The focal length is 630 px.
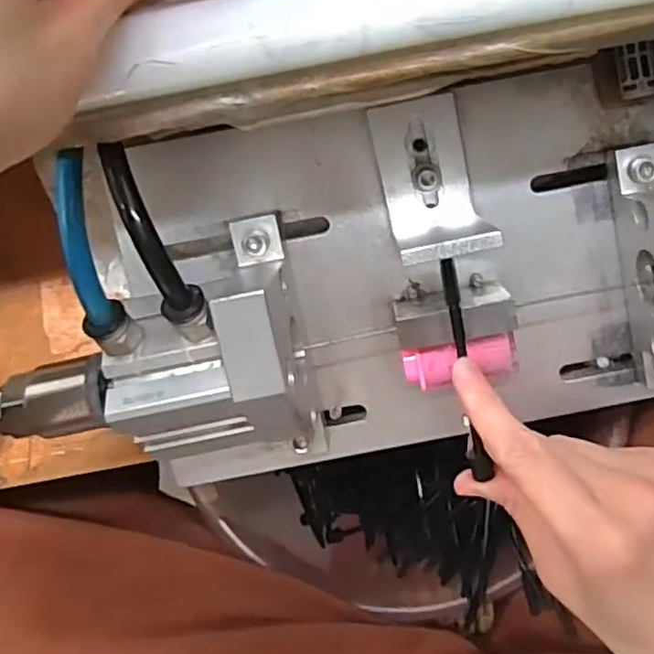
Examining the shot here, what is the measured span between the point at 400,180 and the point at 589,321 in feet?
0.362

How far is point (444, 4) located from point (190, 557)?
38.0cm

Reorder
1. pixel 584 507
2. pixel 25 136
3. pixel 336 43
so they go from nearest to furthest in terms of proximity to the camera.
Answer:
pixel 25 136 < pixel 336 43 < pixel 584 507

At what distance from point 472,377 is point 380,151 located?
102 millimetres

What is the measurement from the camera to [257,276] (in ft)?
0.909

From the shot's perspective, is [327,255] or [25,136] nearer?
[25,136]

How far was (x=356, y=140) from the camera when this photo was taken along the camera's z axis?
10.40 inches

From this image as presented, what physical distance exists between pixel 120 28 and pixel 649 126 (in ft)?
0.710

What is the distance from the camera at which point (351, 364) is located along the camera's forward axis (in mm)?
300

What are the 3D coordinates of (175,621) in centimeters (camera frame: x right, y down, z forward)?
(-8.9, 17.3, 43.4)

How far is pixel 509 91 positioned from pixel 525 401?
14.1 centimetres

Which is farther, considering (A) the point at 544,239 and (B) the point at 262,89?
(A) the point at 544,239

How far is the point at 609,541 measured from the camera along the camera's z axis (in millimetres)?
214

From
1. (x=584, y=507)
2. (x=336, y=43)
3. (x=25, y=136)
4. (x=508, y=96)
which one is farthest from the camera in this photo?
(x=508, y=96)

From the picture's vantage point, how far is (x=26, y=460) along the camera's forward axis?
1.153ft

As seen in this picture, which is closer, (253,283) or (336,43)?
(336,43)

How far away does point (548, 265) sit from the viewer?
278 mm

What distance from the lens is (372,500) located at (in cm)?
53.5

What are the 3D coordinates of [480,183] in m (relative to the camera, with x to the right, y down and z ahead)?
(0.069, -0.064, 0.268)

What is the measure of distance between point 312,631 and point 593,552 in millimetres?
271

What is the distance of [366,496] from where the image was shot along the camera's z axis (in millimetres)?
537

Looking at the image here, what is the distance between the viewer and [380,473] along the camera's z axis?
0.529 m

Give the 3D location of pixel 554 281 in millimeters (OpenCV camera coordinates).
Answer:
(104, -22, 280)
